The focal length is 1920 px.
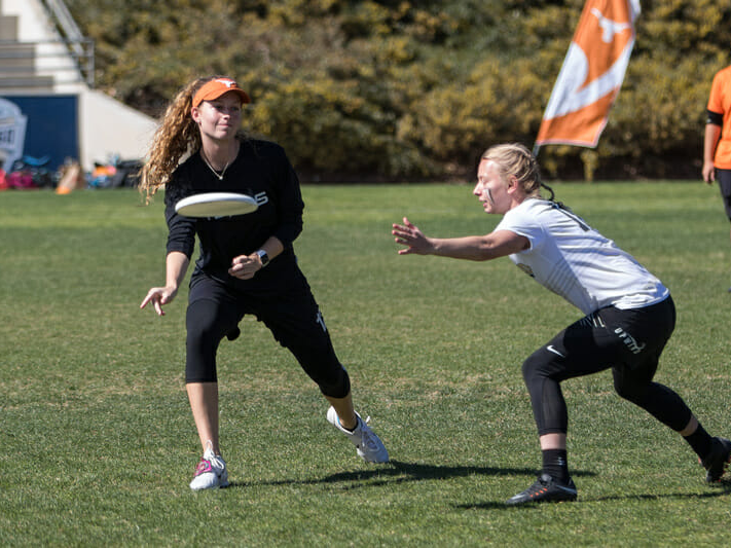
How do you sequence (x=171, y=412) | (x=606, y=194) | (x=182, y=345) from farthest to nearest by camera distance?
(x=606, y=194) > (x=182, y=345) > (x=171, y=412)

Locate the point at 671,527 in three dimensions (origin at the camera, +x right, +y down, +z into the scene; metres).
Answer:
(1.15, 0.95, 7.19)

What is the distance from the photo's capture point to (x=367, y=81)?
55.9 meters

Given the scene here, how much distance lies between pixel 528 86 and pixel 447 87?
95.7 inches

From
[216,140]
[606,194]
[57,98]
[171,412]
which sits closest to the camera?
[216,140]

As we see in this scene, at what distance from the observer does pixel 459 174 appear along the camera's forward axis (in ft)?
182

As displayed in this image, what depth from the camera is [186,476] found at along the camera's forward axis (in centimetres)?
856

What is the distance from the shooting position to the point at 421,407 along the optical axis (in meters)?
10.9

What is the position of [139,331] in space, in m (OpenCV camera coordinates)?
(-1.80, 0.46, 15.33)

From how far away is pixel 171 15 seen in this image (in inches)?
2412

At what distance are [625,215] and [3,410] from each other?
22.9m

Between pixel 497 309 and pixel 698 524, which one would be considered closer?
pixel 698 524

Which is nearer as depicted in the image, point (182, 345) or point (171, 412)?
point (171, 412)

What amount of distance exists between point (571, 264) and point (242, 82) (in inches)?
1789

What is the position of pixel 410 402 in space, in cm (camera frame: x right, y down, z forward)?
(26, 74, 1110)

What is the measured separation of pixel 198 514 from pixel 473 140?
152 ft

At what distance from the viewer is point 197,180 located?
8.46m

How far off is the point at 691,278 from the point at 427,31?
1717 inches

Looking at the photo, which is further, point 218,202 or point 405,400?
point 405,400

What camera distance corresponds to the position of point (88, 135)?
5255cm

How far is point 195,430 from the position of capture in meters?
10.0

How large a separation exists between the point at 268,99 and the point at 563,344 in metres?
44.5

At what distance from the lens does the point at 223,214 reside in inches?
311
